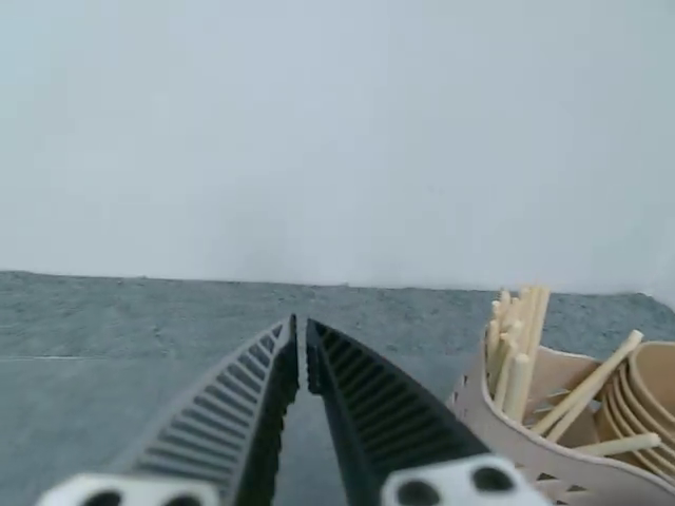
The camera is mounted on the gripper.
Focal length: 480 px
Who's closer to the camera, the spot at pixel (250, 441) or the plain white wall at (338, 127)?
spot at pixel (250, 441)

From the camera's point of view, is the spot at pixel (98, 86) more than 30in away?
No

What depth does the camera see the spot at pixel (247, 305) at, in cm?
48.1

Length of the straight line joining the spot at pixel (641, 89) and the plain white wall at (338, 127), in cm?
33.0

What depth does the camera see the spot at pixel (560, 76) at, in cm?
46.6

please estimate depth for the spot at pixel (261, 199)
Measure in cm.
46.2

